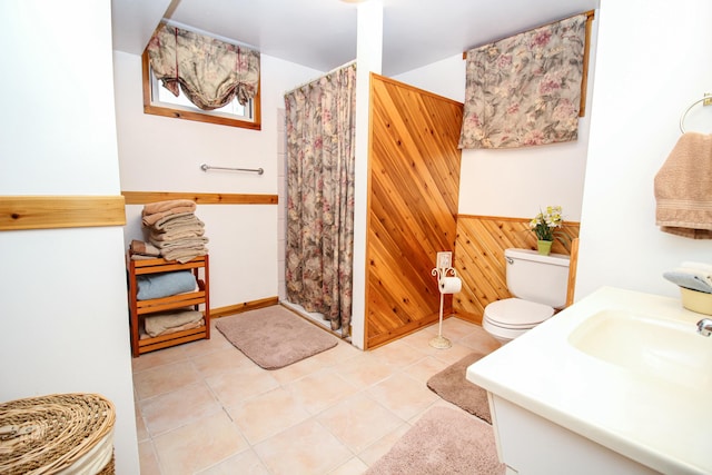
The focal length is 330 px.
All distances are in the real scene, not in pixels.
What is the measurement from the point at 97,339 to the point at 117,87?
2.00m

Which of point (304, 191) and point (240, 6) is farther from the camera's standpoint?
point (304, 191)

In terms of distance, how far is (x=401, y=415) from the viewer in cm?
165

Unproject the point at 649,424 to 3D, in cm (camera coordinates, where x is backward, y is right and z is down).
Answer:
(-49, 44, 28)

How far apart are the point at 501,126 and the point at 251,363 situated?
247 cm

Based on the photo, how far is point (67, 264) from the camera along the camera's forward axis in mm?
999

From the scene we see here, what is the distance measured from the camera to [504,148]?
2.53 metres

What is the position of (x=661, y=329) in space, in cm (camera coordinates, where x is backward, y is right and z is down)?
(-90, 85, 26)

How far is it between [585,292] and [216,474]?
1.64 meters

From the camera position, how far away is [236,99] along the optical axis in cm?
282

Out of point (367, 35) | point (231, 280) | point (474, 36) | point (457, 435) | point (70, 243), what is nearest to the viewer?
point (70, 243)

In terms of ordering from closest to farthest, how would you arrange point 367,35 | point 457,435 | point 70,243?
point 70,243, point 457,435, point 367,35

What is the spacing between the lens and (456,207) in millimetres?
2867

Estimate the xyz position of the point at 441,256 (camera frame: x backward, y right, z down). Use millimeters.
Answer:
(-2488, 650, 144)

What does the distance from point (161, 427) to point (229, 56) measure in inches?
102

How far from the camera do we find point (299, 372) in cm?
204

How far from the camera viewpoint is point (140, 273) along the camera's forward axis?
83.4 inches

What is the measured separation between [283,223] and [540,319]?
2278 mm

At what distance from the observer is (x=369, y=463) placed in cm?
135

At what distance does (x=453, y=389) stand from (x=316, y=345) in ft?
3.23

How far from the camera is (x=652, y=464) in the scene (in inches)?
17.1

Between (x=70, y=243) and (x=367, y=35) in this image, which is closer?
(x=70, y=243)

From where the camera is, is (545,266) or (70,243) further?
(545,266)
